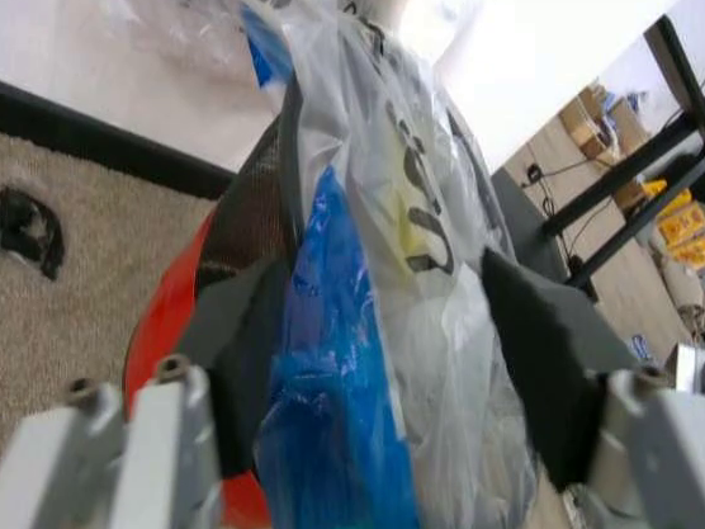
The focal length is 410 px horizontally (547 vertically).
[request] Which would the camera see as farther away: the point at x=415, y=19 or the point at x=198, y=132?
[reply] The point at x=198, y=132.
[request] Which would the camera see as farther away: the point at x=76, y=29 or the point at x=119, y=284?
[reply] The point at x=119, y=284.
[request] Which would the camera see as farther away: the point at x=402, y=147 or the point at x=74, y=255?
[reply] The point at x=74, y=255.
[request] Tell me the distance between the point at x=76, y=29 and the point at x=402, y=147. No need to be exact.
[reply] 0.37 m.
[request] What depth would a depth sensor at the camera report for the point at x=187, y=18? No need to be exact.
[reply] 0.36 m.
